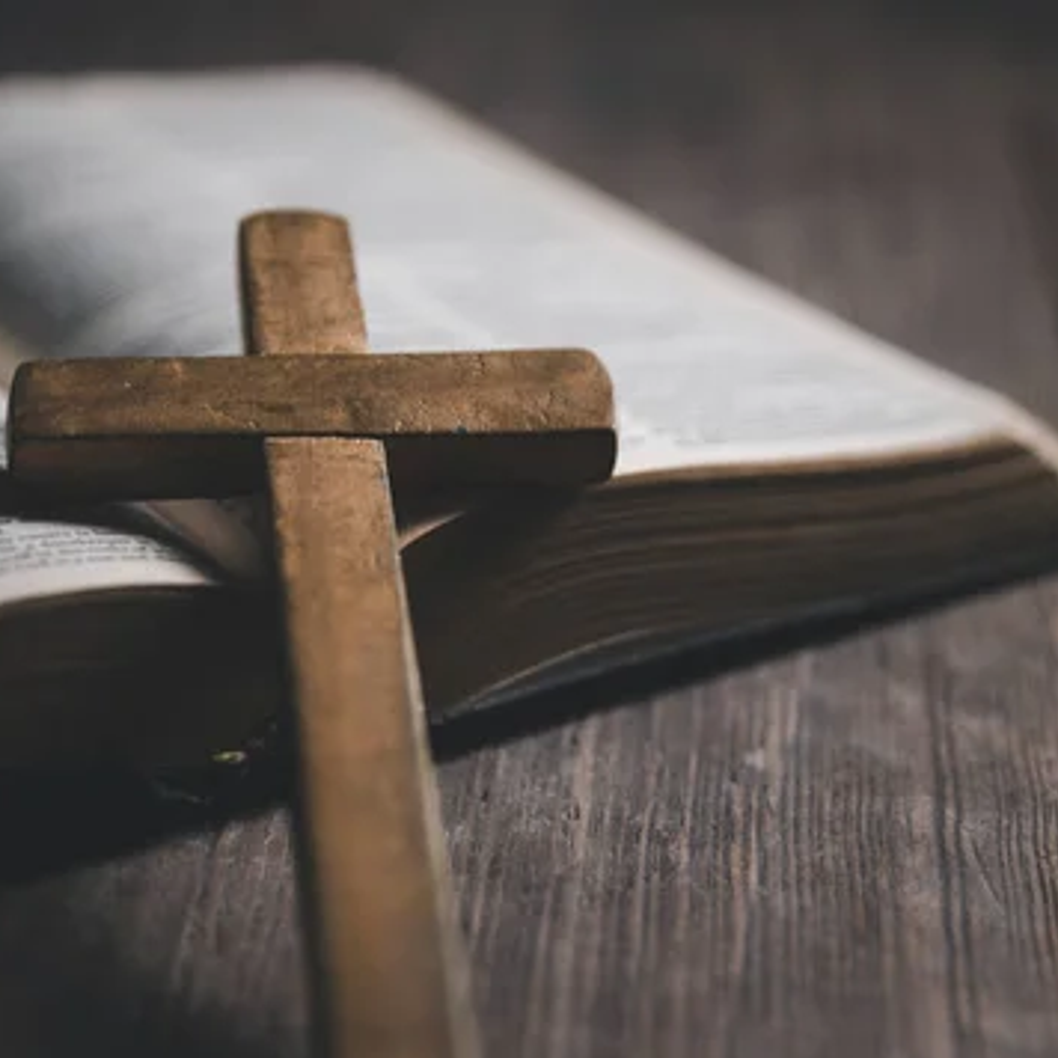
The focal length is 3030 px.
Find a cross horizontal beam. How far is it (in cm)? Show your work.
Pixel: (313, 399)
Edge pixels: (10, 429), (610, 411)
Apparent size = sqrt((610 - 10)^2 + (429 - 411)^2) = 600 px
Physical size ≈ 8.1 cm
Depth = focal length * physical size / apparent size = 3030 * 8.1 / 600 = 40.9 cm
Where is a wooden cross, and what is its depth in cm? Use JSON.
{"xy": [340, 604], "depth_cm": 37.3}
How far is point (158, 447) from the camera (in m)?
0.404
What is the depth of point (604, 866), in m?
0.405
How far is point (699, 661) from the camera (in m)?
0.452
